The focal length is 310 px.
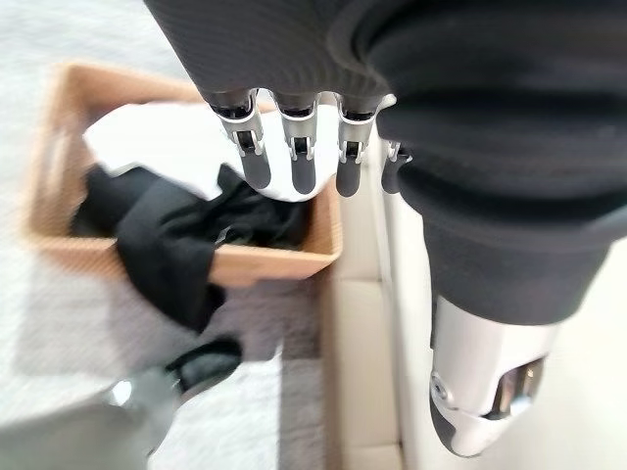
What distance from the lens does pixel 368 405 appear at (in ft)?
1.339

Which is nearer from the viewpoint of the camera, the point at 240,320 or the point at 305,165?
the point at 305,165

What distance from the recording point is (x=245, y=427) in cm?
55.0

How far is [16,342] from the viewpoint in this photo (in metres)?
0.482

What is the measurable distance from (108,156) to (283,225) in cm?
26.4

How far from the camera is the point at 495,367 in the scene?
0.072 m

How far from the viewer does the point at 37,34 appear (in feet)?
2.188

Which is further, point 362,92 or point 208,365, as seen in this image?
point 208,365

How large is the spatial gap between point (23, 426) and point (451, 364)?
0.798 feet

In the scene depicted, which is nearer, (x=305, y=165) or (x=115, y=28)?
(x=305, y=165)

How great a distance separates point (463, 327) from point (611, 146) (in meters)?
0.044

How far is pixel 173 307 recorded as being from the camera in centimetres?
45.4

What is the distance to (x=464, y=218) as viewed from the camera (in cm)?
5.9

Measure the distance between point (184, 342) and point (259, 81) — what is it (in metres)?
0.580

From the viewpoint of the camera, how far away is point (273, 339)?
620 mm

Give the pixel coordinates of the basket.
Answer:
[59, 117]

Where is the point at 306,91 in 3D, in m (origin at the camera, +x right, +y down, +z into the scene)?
(-0.004, -0.045, 0.086)

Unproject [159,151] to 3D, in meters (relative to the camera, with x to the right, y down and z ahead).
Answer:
(-0.224, -0.139, 0.429)

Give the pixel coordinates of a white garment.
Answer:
(147,136)
